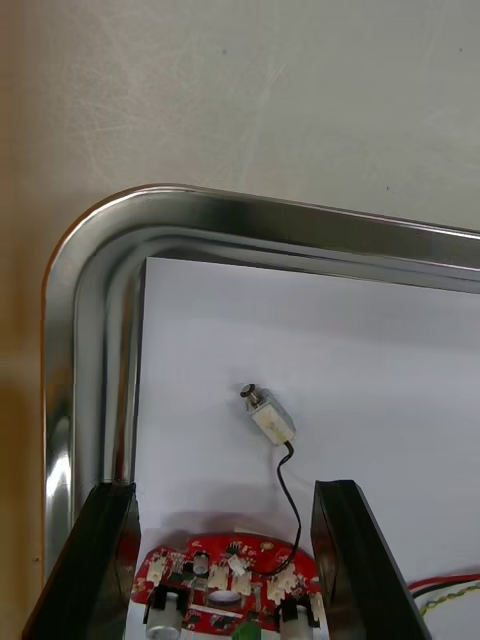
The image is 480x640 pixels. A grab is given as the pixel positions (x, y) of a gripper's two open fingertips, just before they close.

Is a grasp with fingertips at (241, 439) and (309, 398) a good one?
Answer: Yes

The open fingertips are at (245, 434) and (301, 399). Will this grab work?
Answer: Yes

